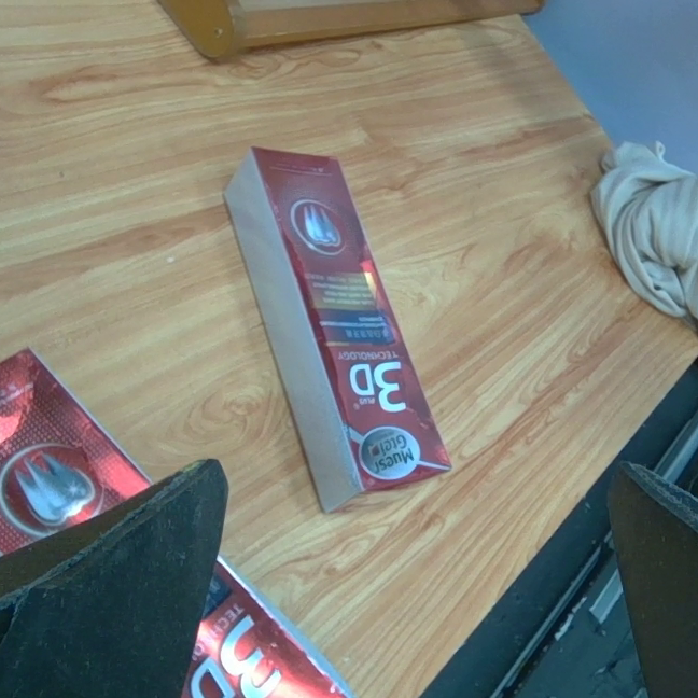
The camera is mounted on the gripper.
Question: Which side of the red toothpaste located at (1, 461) do I nudge, left or right, so it ends up farther from the middle of the image?
Answer: right

Question: If the wrist turned the camera toward the red toothpaste, would it be turning right or left?
Answer: left

